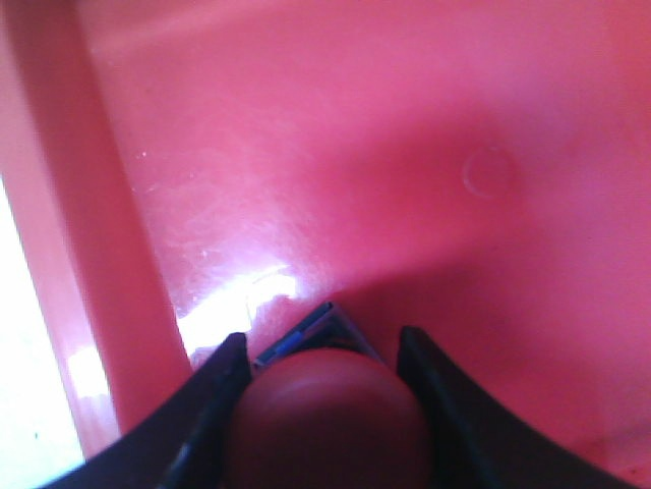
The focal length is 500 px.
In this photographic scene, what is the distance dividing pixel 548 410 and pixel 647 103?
0.10 meters

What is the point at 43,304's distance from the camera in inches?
5.43

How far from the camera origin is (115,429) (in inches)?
5.31

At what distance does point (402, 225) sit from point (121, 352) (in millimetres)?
94

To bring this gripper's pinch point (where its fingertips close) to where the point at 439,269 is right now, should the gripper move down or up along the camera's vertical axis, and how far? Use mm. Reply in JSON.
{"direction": "up", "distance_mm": 20}

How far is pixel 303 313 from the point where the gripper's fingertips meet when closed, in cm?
5.0

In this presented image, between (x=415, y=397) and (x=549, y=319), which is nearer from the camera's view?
(x=415, y=397)

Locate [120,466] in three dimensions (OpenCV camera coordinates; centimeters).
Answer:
(-2.6, 3.0, 6.6)

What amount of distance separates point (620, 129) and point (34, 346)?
20.5cm

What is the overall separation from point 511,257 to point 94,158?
0.449 feet

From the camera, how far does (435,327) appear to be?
0.536 feet

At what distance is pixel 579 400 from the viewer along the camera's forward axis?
160mm

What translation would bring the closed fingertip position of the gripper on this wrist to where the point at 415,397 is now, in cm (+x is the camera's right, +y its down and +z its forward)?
(1.4, -0.2, -2.5)

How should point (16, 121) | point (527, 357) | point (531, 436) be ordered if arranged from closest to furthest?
point (531, 436)
point (16, 121)
point (527, 357)

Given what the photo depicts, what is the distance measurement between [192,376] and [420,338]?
0.154ft

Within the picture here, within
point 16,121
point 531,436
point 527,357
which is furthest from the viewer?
point 527,357

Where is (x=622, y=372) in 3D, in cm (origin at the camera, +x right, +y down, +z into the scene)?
(9.5, 4.4, 16.0)

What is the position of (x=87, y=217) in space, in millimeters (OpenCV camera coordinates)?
(-69, -4, 148)

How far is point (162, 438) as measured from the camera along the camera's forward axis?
73 millimetres

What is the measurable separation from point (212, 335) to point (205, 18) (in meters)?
0.11

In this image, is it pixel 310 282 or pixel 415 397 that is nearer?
pixel 415 397

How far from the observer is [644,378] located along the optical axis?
15.9 centimetres

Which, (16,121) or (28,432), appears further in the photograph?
(28,432)

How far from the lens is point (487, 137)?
16.6cm

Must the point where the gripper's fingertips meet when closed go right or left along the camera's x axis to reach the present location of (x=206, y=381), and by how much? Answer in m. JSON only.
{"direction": "left", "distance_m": 0.023}

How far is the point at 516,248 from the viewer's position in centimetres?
16.4

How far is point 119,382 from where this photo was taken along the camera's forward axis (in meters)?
0.14
